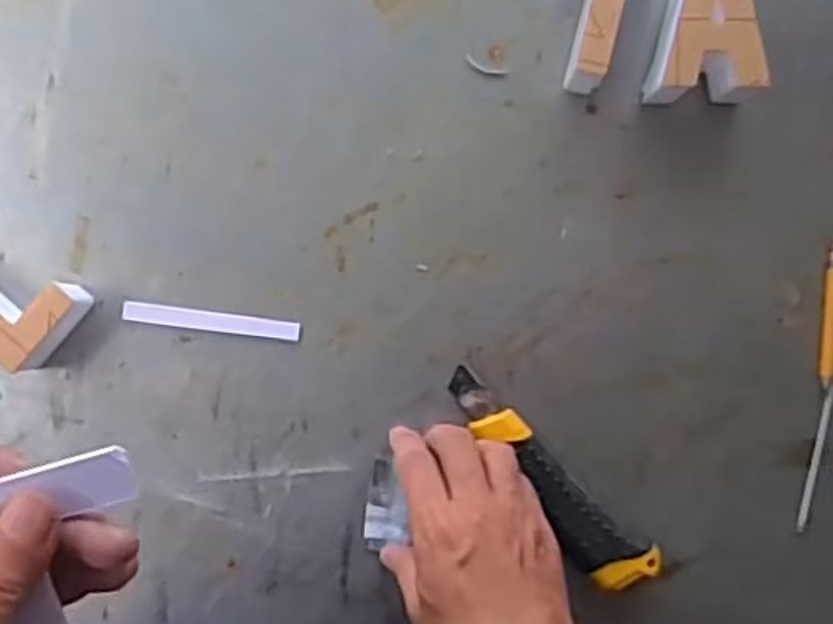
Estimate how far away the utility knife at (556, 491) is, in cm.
54.5
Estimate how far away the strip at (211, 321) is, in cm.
56.7
